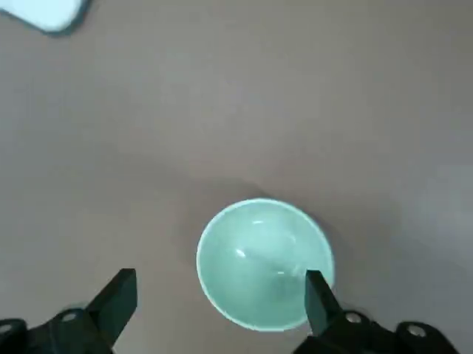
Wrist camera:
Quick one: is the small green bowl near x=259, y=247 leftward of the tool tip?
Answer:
No
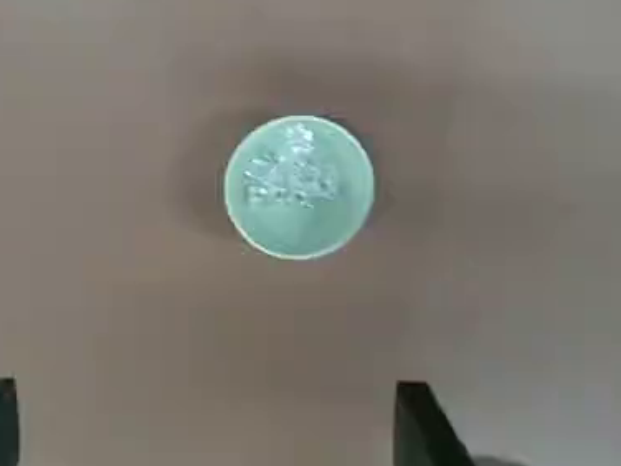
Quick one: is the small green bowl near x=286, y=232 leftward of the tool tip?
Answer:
No
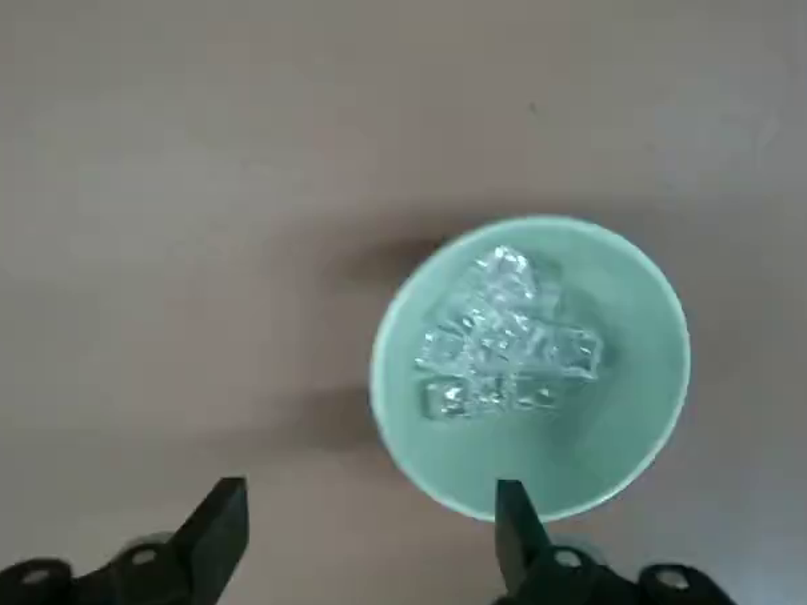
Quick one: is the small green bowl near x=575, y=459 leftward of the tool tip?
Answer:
No
